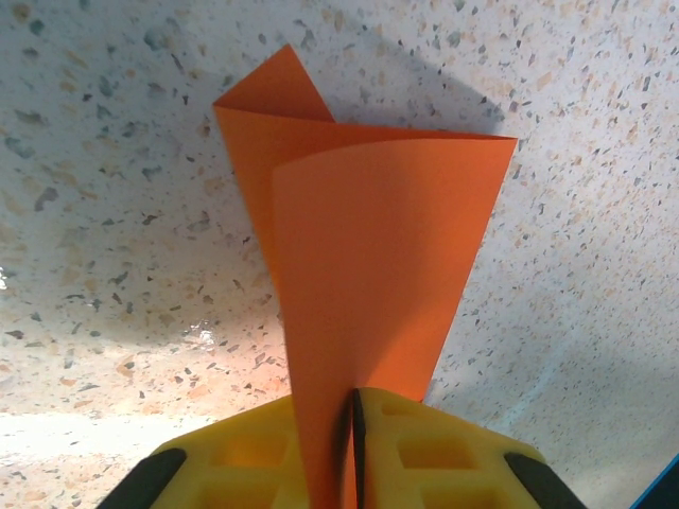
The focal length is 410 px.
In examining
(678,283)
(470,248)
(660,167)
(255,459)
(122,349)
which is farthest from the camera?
(678,283)

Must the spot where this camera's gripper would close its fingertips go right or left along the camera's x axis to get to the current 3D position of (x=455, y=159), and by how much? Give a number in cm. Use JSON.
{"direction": "right", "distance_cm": 2.8}

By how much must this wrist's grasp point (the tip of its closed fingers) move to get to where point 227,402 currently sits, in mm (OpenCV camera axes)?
(-33, 7, 22)

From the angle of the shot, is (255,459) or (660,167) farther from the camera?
(660,167)

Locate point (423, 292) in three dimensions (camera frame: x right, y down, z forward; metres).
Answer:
(0.025, 0.011, 0.121)

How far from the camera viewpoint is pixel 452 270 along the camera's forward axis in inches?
4.97

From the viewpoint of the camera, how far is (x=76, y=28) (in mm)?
64

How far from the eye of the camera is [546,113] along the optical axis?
0.120 metres

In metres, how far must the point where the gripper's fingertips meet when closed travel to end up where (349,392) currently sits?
0.010

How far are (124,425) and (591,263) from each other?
0.587ft

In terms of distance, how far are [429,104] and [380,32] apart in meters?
0.022

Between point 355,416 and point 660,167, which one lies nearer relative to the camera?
point 355,416

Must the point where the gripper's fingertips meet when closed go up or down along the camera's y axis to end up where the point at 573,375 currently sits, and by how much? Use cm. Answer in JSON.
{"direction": "down", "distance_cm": 3.2}

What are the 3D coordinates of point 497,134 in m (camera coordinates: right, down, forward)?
(0.044, -0.033, 0.114)

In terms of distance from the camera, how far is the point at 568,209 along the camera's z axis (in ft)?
0.482

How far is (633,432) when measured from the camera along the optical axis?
33.8 centimetres

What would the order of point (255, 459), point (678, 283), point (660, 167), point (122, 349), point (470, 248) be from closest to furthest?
point (255, 459)
point (122, 349)
point (470, 248)
point (660, 167)
point (678, 283)

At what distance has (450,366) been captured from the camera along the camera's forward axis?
0.159 meters

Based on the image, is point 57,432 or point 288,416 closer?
point 288,416

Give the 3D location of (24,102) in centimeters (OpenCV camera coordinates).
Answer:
(-5.0, -2.4, 6.5)

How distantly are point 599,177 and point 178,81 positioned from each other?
14.2 cm

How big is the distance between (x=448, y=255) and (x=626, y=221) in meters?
0.101

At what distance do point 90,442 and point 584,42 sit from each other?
0.547ft

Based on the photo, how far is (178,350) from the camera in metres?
0.100

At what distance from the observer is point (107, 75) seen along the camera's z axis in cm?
6.8

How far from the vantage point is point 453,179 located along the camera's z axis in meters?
0.107
